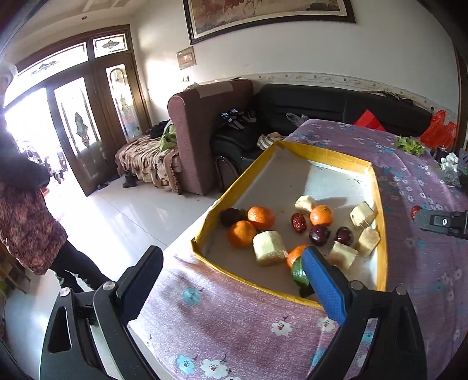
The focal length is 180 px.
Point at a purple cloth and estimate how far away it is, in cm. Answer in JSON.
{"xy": [205, 325], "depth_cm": 15.1}
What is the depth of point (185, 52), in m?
1.715
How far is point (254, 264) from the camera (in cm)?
20.2
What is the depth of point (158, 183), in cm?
171.6
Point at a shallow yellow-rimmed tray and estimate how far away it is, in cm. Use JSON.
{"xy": [290, 170], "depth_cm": 35.1}
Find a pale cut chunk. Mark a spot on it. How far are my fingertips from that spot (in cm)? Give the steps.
Where the fingertips would meet: at (232, 243), depth ≈ 13.1 cm
Pale cut chunk: at (268, 245), depth ≈ 18.6 cm
Ahead = object depth - fingertip depth = 18.6 - 13.1 = 5.5 cm
Right of the fingertips ≈ 3.9 cm
Down from the fingertips ≈ 1.8 cm
Total distance = sqrt(ahead^2 + right^2 + down^2) = sqrt(5.5^2 + 3.9^2 + 1.8^2) = 7.0 cm
